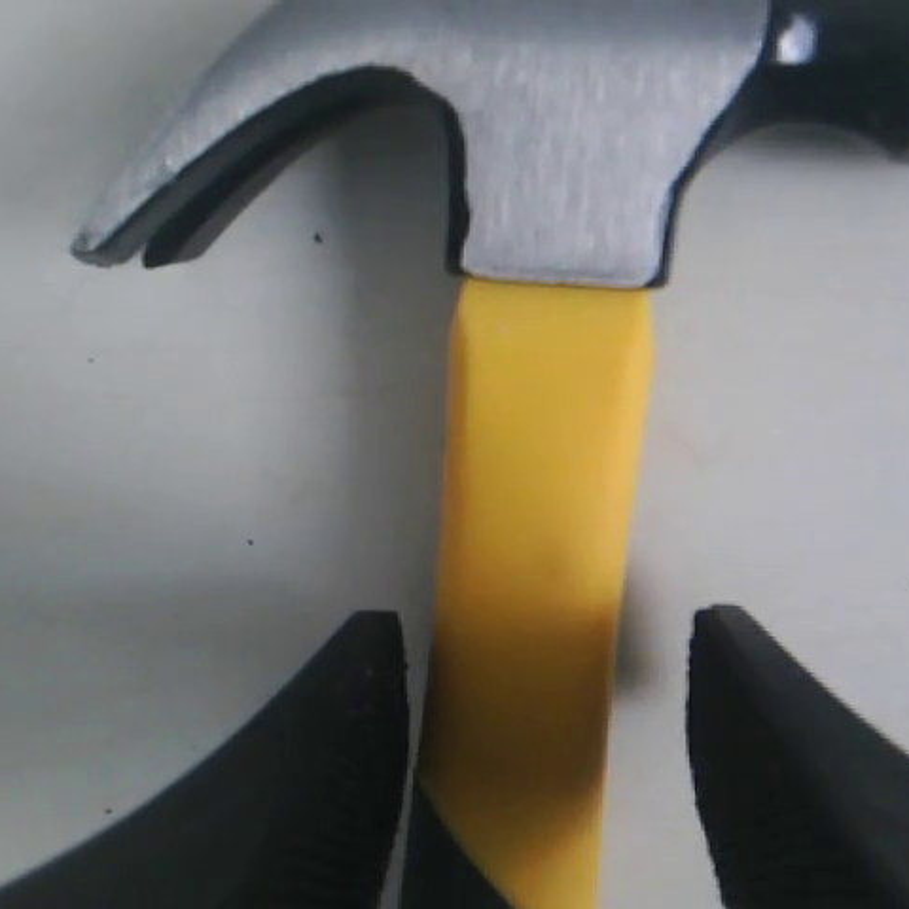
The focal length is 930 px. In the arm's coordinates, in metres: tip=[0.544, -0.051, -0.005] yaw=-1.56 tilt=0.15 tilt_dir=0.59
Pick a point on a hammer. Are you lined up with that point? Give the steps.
Hammer: at (536, 567)
Where the gripper would land: (551, 679)
Offset right in the image ≈ -0.002 m
Offset up in the image ≈ 0.019 m
Image right, in the arm's axes = (cos(yaw), sin(yaw)) = (cos(-1.56), sin(-1.56)) = (0.011, -1.000)
Image up, in the arm's axes = (-sin(yaw), cos(yaw)) = (1.000, 0.011)
Move = offset right × image right + offset up × image up = -0.002 × (0.011, -1.000) + 0.019 × (1.000, 0.011) = (0.019, 0.002) m
New position = tip + move = (0.544, -0.051) + (0.019, 0.002) = (0.563, -0.049) m
Length of the move = √(0.019² + 0.002²) = 0.019 m
Lined up (within 0.02 m)? 0.019 < 0.02, so yes
